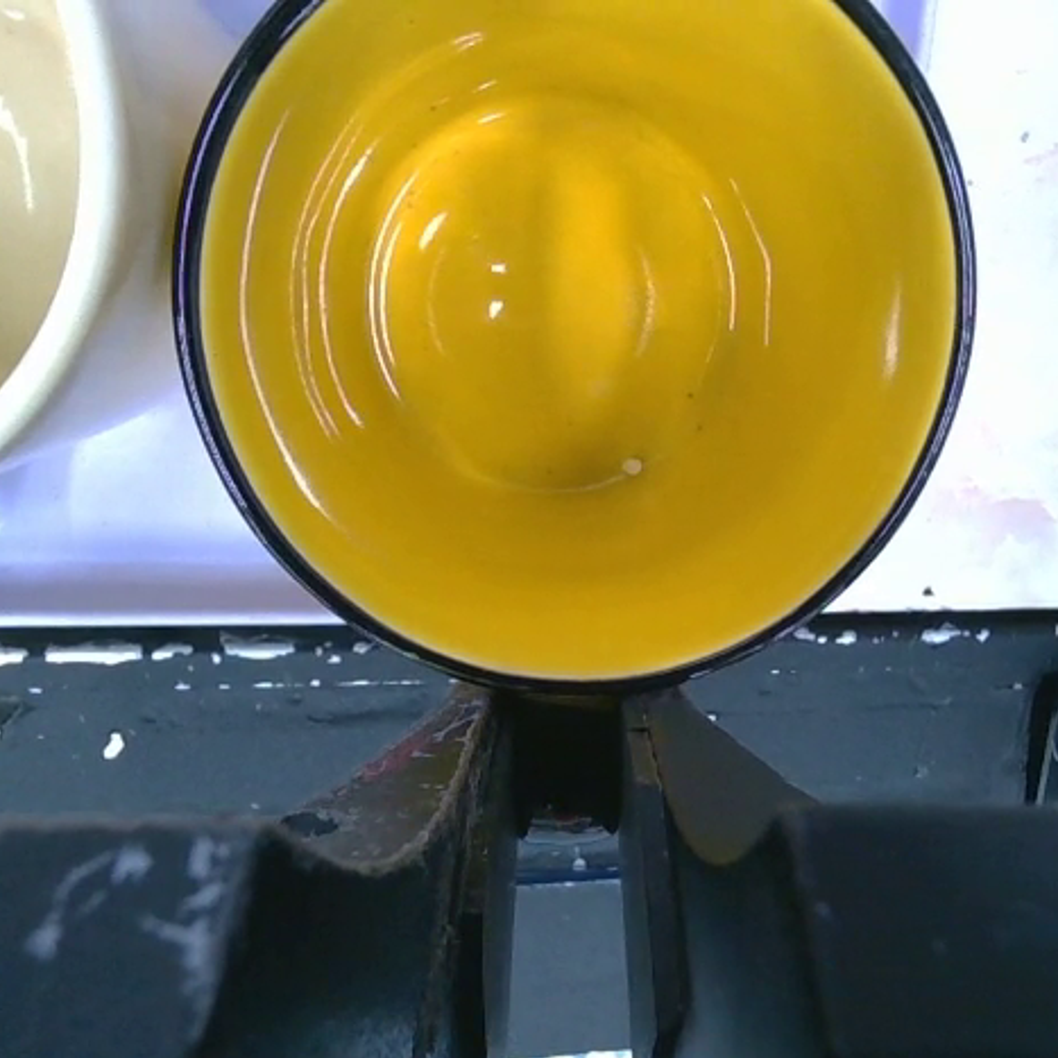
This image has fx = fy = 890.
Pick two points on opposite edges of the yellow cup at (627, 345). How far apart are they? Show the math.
Real span ≈ 8.9 cm
Endpoints: (180, 345), (968, 345)
Apparent span = 968 - 180 = 788 px
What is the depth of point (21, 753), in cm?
19.0
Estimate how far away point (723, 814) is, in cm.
8.1
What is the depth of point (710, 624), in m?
0.117
